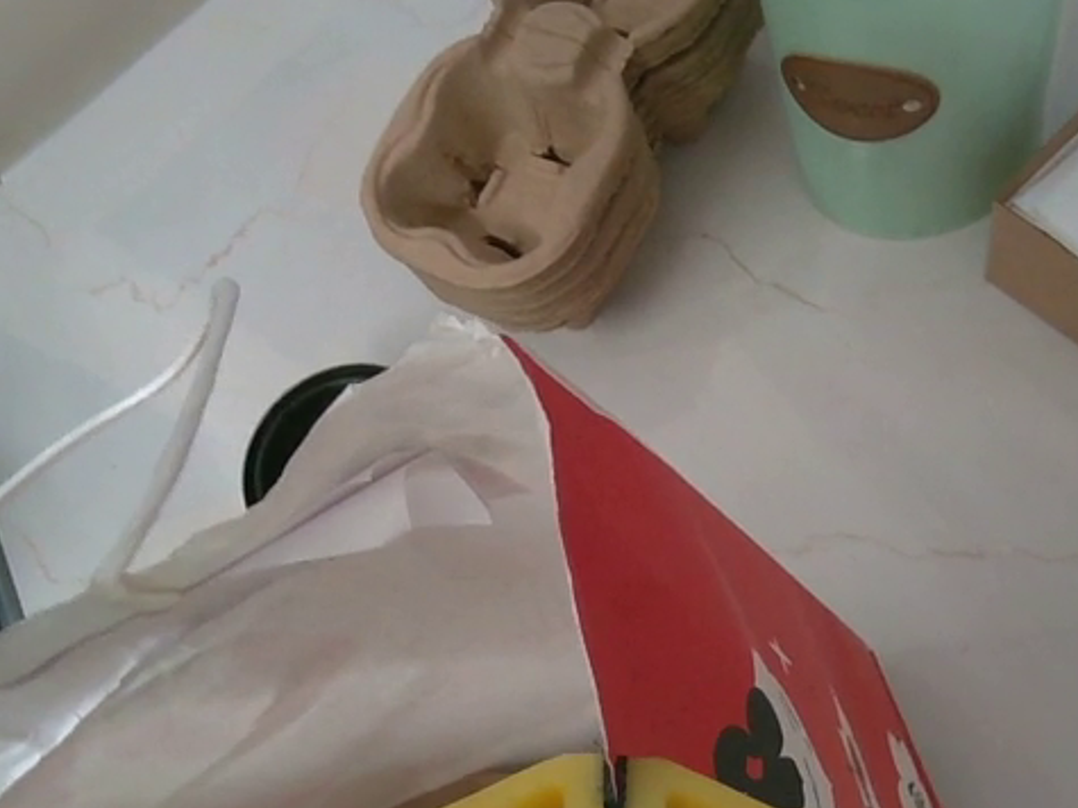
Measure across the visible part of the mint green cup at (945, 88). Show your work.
Physical size ≈ 9.7 cm
Edges: (781, 88), (1045, 88)
Apparent size = 1045 - 781 = 264 px
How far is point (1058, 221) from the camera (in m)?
0.31
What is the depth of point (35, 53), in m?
0.64
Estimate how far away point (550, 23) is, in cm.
36.0
